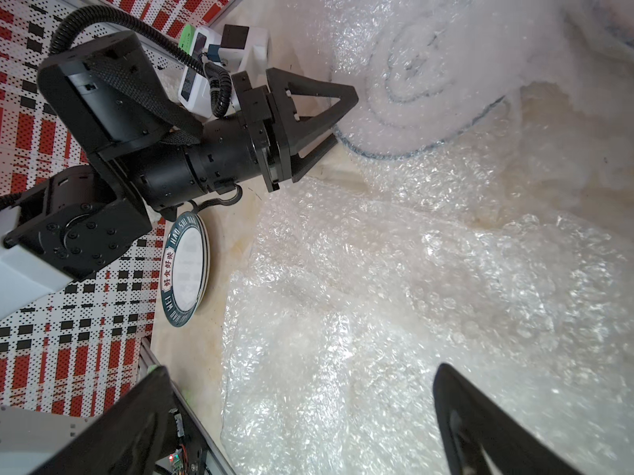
Given point (342, 144) and point (220, 107), return the one farther from the camera.
A) point (342, 144)
B) point (220, 107)

A)

Estimate depth: point (608, 391).
A) 8.9 cm
B) 15.5 cm

B)

Is point (23, 400) in front of point (551, 243), as seen from the camera?
A) No
B) Yes

A)

I want to know how far point (587, 120) is from the camera.
A) 6.1 cm
B) 12.1 cm
C) 16.9 cm
D) 8.6 cm

C)

From this vantage point, how far off is point (540, 279)?
A) 9.7 cm
B) 17.5 cm

B)

